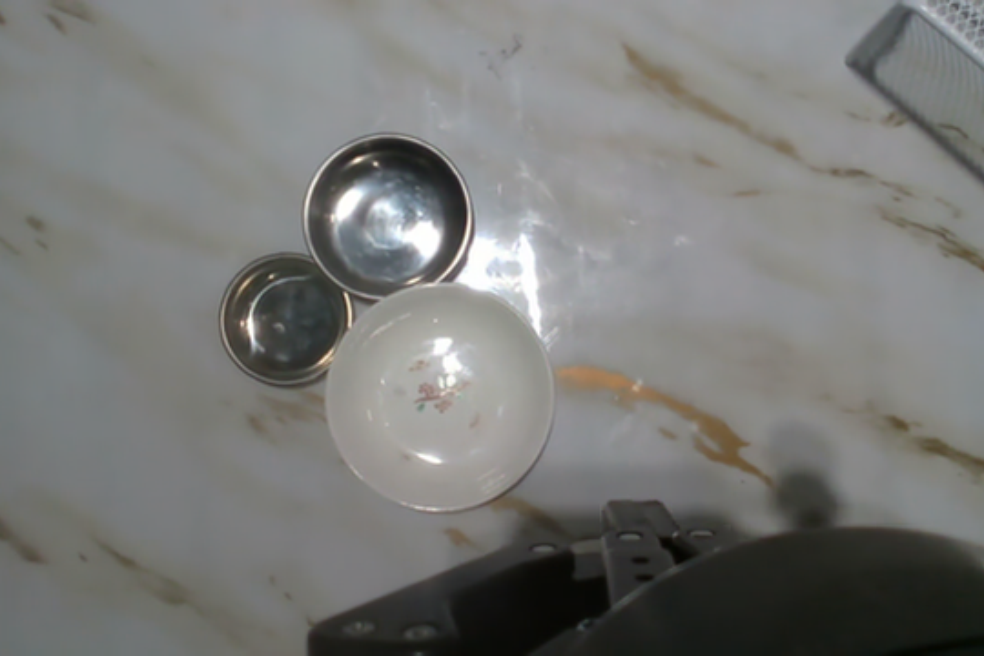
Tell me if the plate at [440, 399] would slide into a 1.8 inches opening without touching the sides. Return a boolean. False
